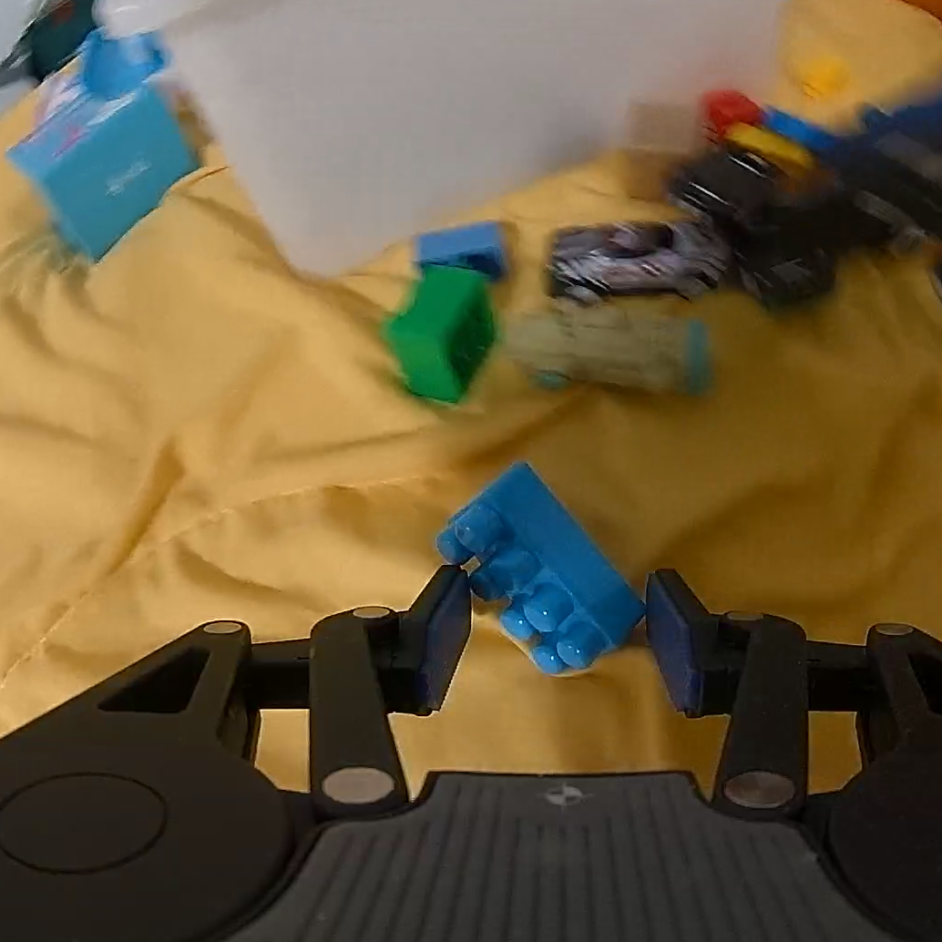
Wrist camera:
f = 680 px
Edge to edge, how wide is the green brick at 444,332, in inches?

approx. 1.2 in

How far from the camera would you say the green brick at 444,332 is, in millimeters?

approx. 192 mm

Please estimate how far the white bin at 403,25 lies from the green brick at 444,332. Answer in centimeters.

approx. 9.8 cm

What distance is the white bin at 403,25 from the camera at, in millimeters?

approx. 177 mm

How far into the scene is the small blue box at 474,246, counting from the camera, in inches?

approx. 9.1 in

